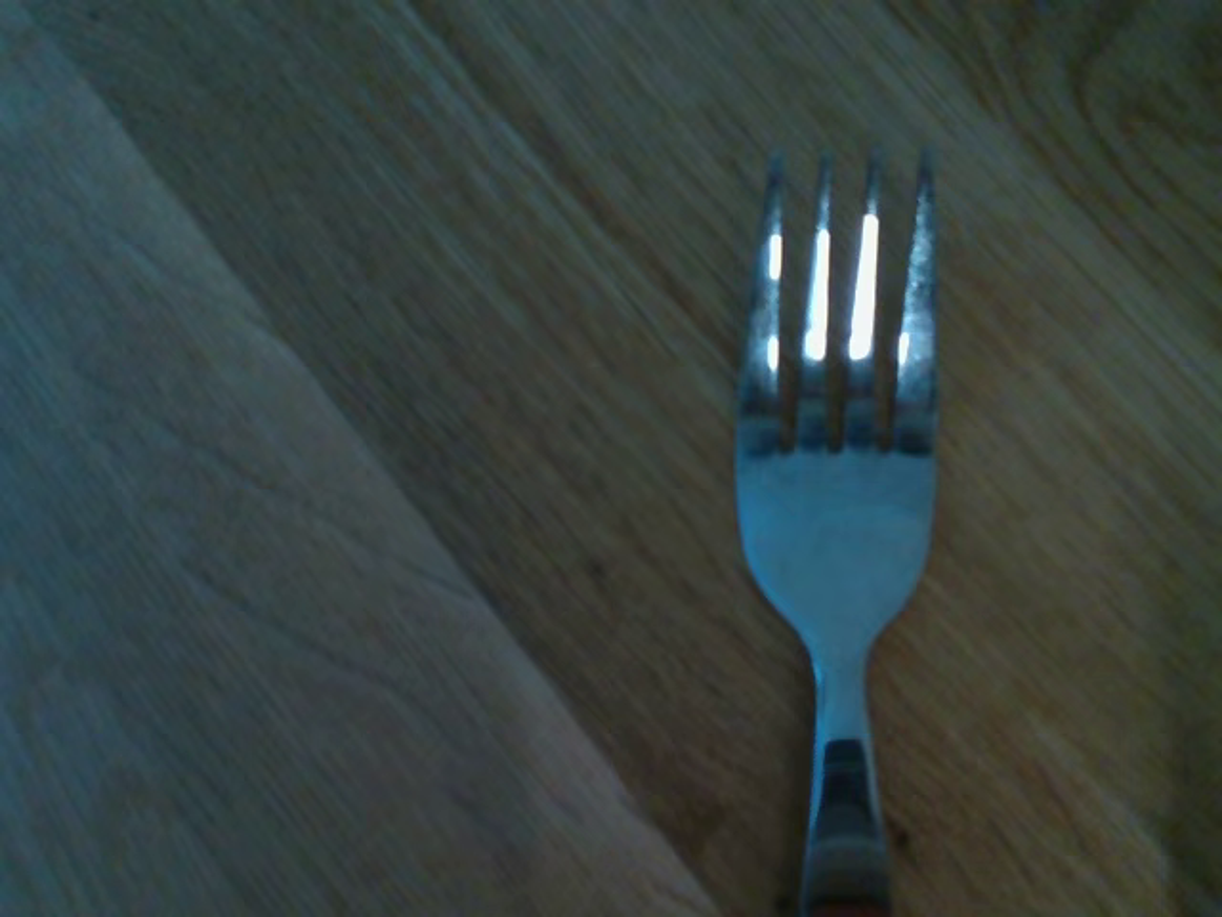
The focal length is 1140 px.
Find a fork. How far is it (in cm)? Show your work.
Position in the image: (833, 507)
Edge pixels: (741, 532), (928, 536)
Size in pixels = √((928 - 741)² + (536 - 532)²) = 187 px
Physical size ≈ 2.5 cm
Distance from the camera = focal length · physical size / size in pixels = 1140 · 2.5 / 187 = 15.2 cm
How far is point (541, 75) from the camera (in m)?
0.178
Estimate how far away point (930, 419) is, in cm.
16.2
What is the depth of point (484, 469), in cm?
16.9
